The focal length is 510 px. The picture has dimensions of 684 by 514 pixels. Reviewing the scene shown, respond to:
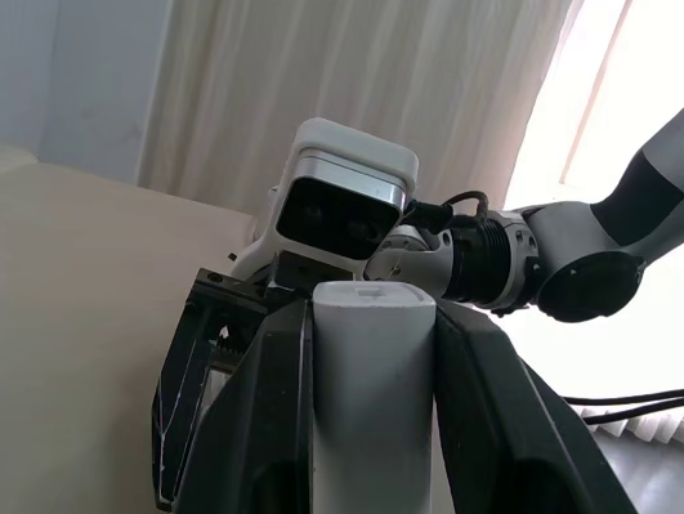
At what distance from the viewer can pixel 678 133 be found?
0.301 meters

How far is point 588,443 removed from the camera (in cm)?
6.4

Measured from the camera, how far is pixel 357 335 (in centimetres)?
8.8

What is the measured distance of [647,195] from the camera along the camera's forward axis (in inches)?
12.03

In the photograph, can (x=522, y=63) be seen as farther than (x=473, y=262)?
Yes

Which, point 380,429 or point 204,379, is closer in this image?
point 380,429

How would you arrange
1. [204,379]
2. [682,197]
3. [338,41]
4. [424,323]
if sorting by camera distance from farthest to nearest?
[338,41]
[682,197]
[204,379]
[424,323]

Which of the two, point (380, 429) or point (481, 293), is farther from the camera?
point (481, 293)

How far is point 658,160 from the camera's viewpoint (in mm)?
303

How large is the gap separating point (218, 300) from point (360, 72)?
3.802 feet

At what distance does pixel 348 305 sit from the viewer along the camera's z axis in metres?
0.089

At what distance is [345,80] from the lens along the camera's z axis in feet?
4.151

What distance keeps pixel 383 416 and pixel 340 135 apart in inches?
4.42

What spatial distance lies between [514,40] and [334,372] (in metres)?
1.355

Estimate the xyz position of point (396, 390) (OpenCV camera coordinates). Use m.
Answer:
(0.009, 0.023, 0.089)

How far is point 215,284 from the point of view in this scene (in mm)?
183

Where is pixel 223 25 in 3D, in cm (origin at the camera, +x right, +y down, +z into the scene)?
(-28.5, -55.8, 123.7)

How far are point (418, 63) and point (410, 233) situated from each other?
102.9cm

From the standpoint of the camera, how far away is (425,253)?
311 mm

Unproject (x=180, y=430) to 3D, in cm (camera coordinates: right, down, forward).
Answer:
(-4.4, 4.7, 13.5)

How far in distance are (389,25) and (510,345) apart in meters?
1.259

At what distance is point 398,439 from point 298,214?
0.103 m

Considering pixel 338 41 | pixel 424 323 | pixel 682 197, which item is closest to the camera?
pixel 424 323
